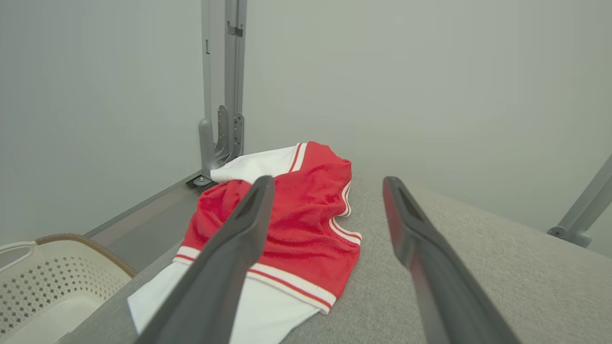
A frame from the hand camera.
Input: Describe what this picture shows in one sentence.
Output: A red and white garment lies crumpled on a grey surface in front of two gripper fingers, with a perforated basket off to the side and pale panels behind.
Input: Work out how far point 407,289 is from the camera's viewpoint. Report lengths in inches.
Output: 10.3
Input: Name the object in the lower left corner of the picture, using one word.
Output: Basket
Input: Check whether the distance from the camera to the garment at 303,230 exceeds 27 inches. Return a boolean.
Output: False
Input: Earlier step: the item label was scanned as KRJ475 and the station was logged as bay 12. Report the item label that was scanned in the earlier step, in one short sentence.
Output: The scanned item label was KRJ475.
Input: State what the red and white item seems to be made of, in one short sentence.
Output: It seems to be made of fabric.
